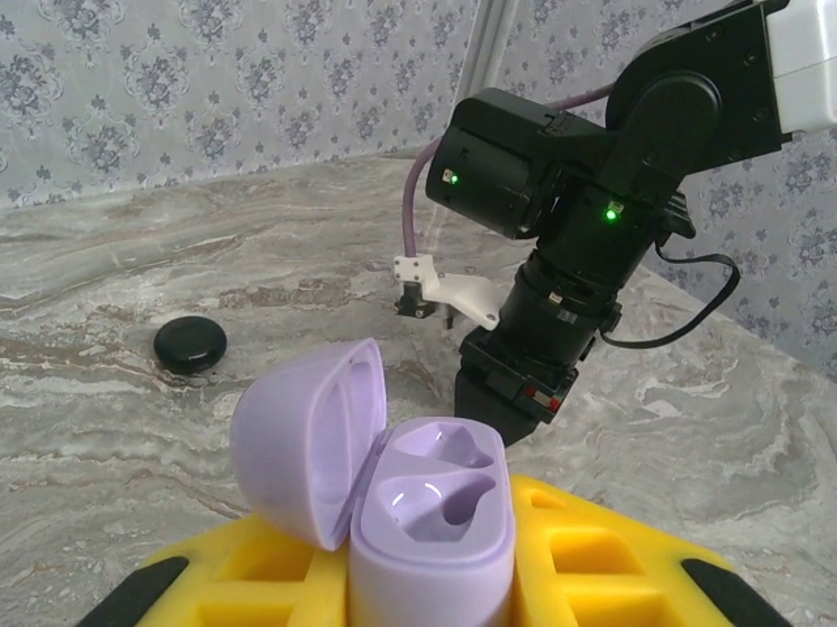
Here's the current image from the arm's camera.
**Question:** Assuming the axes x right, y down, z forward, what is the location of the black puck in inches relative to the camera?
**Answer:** -6.6, 0.9, 14.4

